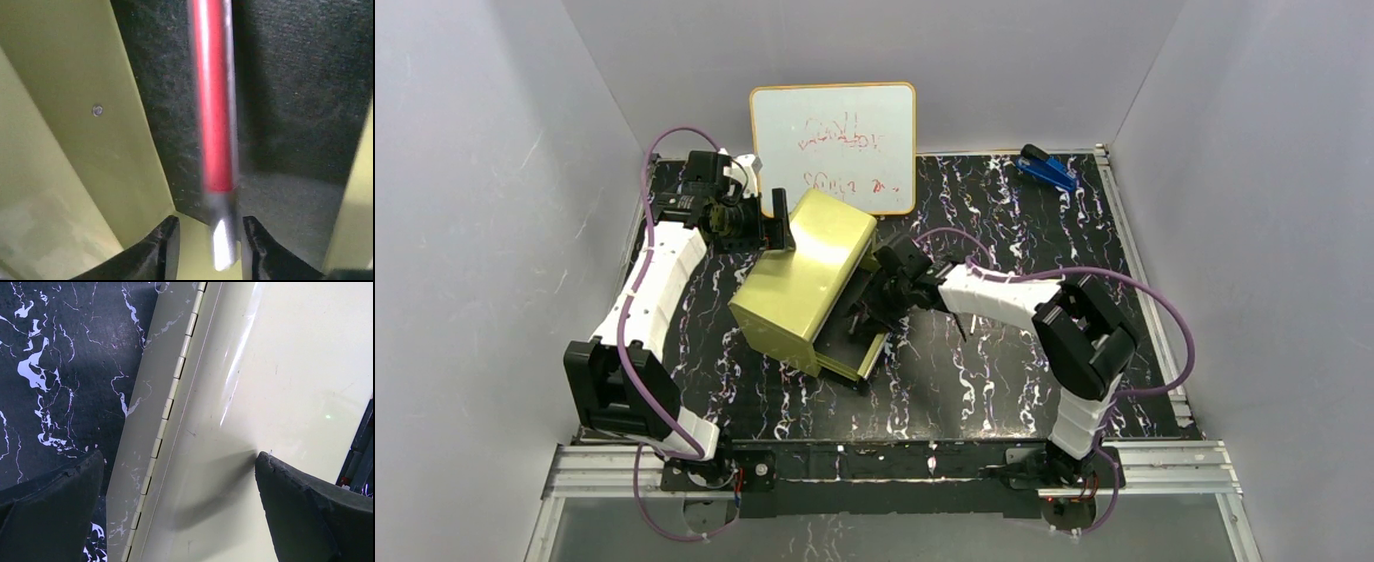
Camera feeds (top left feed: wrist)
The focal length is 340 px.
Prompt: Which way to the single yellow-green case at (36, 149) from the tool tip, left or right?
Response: left

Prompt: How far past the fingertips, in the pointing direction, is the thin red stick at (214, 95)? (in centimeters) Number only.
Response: 2.3

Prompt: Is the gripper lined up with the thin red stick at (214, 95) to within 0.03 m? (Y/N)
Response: N

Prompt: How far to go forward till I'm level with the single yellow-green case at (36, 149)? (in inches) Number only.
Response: 0.2

